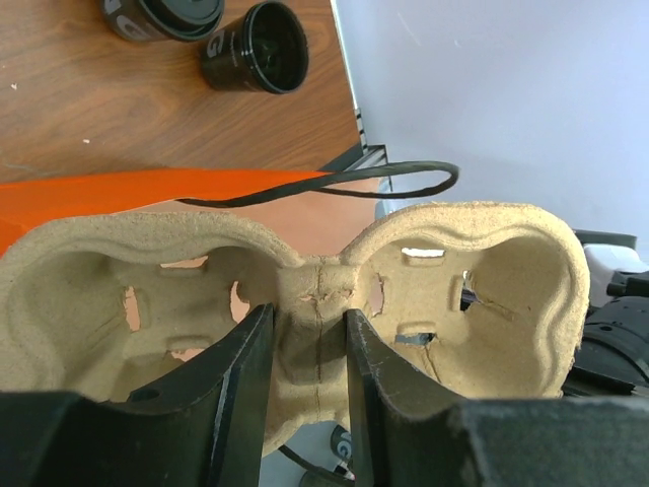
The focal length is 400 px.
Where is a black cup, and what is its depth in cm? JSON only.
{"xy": [140, 20], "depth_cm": 32.8}
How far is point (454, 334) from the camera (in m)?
0.197
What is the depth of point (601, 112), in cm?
54.7
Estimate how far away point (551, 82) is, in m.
0.564
